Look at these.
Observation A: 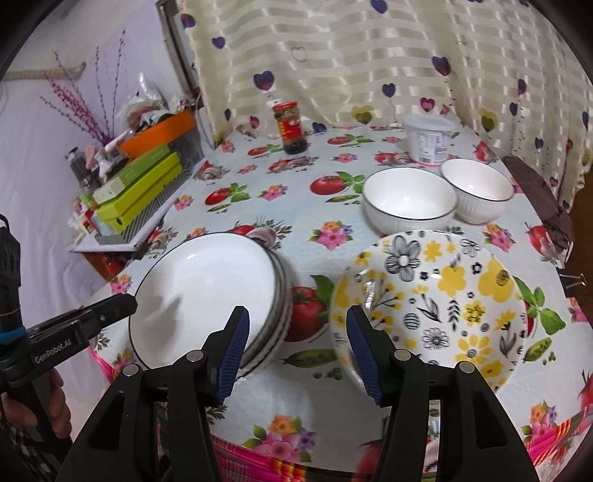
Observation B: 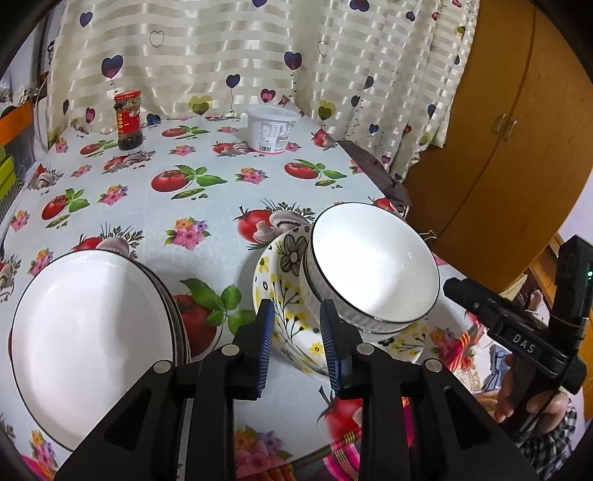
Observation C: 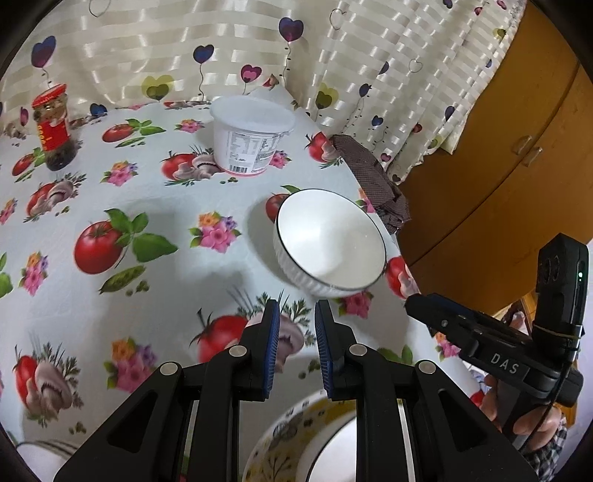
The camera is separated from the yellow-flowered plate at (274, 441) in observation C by 12 centimetres.
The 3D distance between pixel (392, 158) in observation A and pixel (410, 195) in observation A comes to 20 centimetres.
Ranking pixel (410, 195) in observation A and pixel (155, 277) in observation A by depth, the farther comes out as pixel (410, 195) in observation A.
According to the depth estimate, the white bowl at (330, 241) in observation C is 28 centimetres from the camera.
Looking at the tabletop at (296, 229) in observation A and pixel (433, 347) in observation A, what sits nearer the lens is pixel (433, 347) in observation A.
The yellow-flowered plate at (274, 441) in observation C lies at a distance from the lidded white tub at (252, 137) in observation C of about 31 centimetres.
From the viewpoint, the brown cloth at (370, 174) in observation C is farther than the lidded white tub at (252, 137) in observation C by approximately 39 centimetres.
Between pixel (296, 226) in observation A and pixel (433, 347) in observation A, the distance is 24 centimetres.
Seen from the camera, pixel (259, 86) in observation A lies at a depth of 54 centimetres.
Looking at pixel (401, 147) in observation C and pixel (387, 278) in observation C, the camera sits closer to pixel (387, 278) in observation C.
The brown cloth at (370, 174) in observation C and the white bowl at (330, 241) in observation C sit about 46 centimetres from each other.
